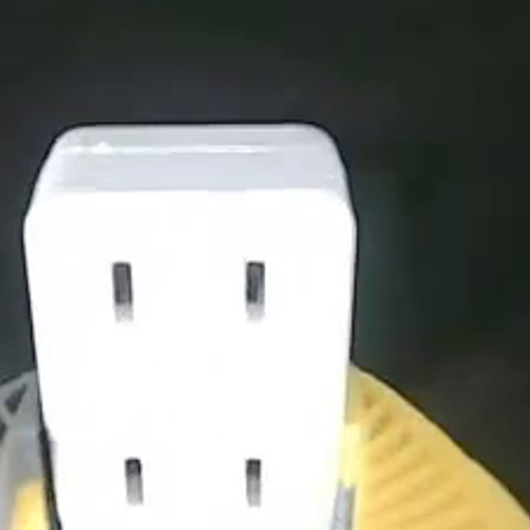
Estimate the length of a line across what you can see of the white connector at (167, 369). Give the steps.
Actual size ≈ 3.3 cm
Edge pixels: (37, 371), (345, 368)
Apparent size = √((345 − 37)² + (371 − 368)²) = 308 px
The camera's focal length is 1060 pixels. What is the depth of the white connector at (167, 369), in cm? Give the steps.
Distance from the camera = focal length × actual size / apparent size = 1060 × 3.3 / 308 = 11.4 cm
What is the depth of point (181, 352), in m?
0.114
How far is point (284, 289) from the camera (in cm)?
11.0
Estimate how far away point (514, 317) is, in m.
0.147
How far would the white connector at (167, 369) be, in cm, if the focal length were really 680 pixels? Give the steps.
Distance from the camera = focal length × actual size / apparent size = 680 × 3.3 / 308 = 7.3 cm
